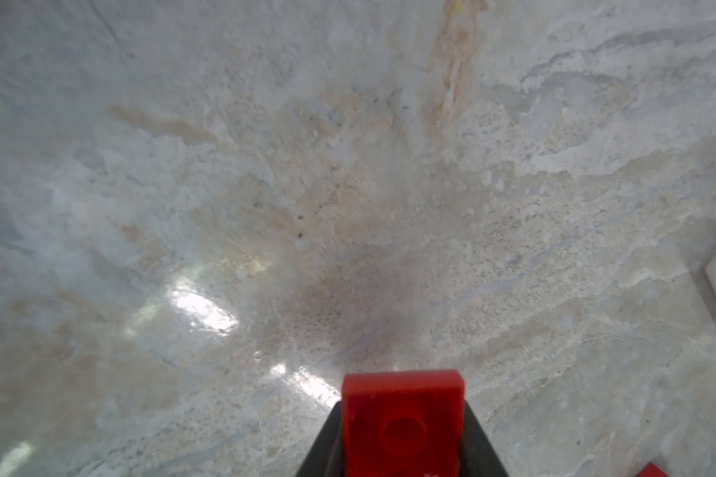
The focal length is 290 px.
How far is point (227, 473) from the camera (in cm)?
12.0
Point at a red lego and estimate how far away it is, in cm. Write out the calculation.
Location: (402, 409)
Edges: (343, 435), (460, 435)
Size in pixels = 460 - 343 = 117 px
Actual size ≈ 2.9 cm
Distance = focal length * actual size / size in pixels = 290 * 2.9 / 117 = 7.2 cm
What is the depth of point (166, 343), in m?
0.11
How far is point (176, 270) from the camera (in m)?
0.10
